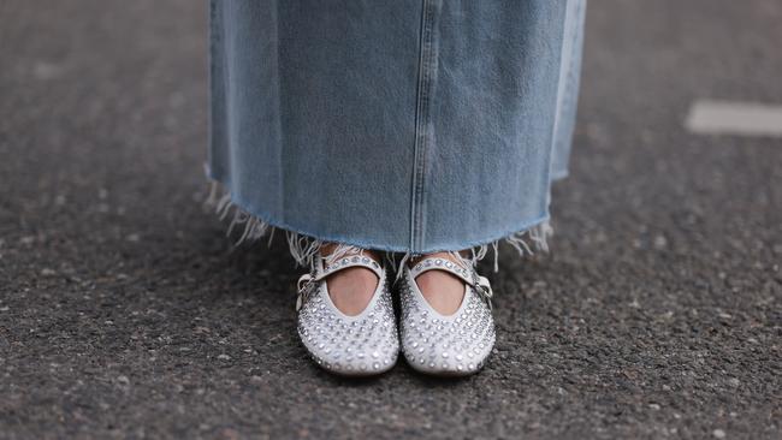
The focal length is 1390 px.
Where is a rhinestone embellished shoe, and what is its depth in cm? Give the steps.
Position in the image: (343, 330)
Endpoints: (317, 257), (377, 373)
Size in pixels = sqrt((377 - 317)^2 + (373 - 257)^2) = 131 px
Actual size ≈ 12.0 cm
Distance = focal length * actual size / size in pixels = 1390 * 12.0 / 131 = 127.3 cm
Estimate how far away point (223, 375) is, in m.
1.273
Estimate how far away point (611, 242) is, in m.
1.603
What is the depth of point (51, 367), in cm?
127.2
